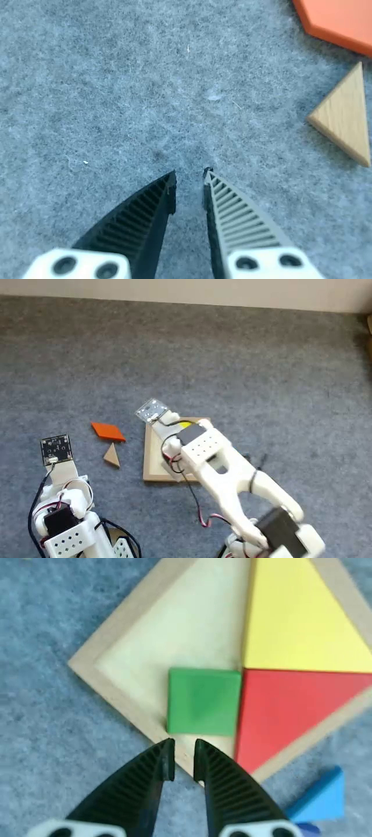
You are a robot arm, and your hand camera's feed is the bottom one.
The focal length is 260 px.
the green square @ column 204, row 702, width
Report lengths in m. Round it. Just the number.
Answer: 0.04
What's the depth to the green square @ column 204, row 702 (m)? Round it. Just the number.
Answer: 0.14
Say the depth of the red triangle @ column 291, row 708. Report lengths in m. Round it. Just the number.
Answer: 0.14
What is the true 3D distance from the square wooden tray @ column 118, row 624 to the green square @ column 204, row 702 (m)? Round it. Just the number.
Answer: 0.06
